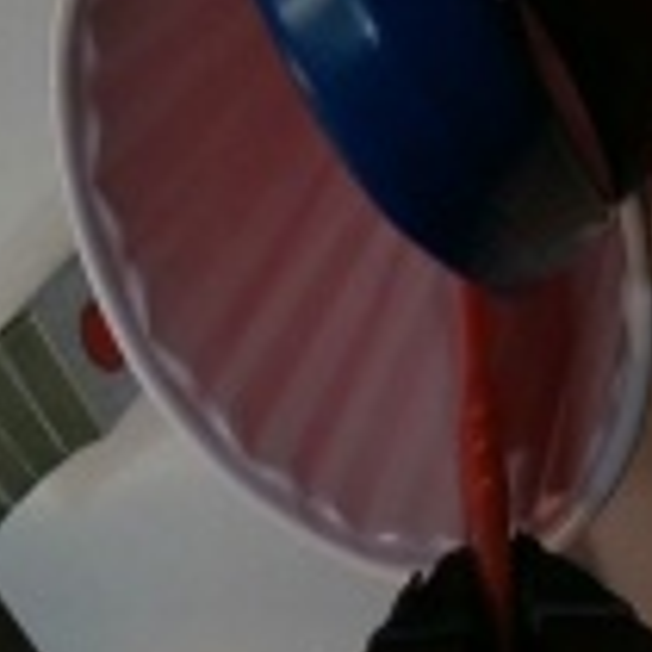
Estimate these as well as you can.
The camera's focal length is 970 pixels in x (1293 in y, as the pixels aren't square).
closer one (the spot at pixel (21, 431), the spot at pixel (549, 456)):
The spot at pixel (549, 456).
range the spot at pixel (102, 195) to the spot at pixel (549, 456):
0.092 metres.
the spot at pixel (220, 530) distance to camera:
0.386 metres.
